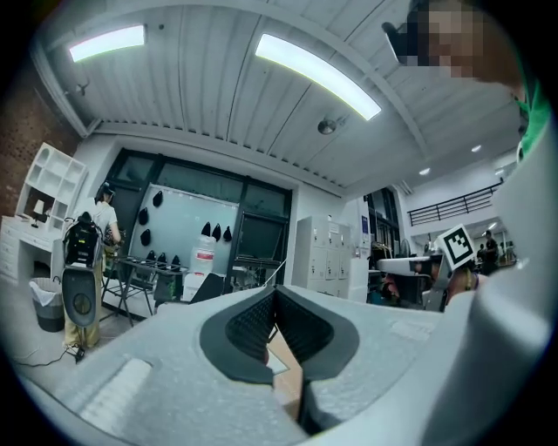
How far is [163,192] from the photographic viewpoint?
1.799 metres

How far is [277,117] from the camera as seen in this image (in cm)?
150.7

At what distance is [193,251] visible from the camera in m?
1.409

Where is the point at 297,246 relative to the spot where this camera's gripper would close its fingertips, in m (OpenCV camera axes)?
(0.327, 0.376, 1.991)

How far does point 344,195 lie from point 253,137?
243.5 centimetres

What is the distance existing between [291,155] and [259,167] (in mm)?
624

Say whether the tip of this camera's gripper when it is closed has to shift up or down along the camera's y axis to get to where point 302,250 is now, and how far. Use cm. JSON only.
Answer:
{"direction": "down", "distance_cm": 41.1}

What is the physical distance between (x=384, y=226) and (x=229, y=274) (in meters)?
5.635

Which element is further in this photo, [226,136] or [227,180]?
[227,180]

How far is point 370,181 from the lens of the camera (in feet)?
7.749

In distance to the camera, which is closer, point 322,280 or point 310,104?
point 310,104

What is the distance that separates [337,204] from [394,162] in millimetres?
1493

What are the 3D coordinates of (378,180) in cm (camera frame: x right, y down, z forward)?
(205.0, -79.3, 220.2)

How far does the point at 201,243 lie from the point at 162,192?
134.0cm

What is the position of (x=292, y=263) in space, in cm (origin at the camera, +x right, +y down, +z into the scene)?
(25.5, 73.1, 211.7)

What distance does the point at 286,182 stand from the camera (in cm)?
255.2

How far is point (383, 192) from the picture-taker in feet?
16.779

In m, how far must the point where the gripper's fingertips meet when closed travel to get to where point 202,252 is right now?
1.579

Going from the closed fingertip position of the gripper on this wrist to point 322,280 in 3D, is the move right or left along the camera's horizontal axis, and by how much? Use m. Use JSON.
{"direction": "right", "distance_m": 0.640}

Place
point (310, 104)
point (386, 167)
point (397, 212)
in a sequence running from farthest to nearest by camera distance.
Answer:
point (397, 212), point (386, 167), point (310, 104)

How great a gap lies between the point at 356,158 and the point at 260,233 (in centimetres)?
223.7

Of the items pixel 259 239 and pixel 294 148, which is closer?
pixel 294 148

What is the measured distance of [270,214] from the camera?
8.056 ft

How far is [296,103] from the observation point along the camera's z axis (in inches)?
50.44

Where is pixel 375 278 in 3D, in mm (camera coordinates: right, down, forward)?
(2325, 1390, 2531)

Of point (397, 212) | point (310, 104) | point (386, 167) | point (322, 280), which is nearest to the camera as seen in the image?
point (310, 104)

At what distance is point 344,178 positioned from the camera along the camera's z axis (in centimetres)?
261.5
